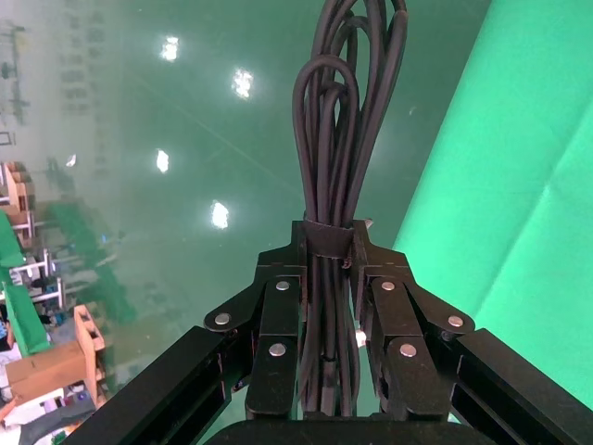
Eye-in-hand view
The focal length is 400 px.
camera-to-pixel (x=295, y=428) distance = 2.7 inches
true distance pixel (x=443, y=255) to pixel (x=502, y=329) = 3.7 inches
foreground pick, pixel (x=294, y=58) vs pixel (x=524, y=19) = pixel (x=524, y=19)
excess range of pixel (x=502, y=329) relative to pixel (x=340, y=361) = 9.9 inches
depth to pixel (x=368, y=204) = 19.5 inches
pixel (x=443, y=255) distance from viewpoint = 17.2 inches
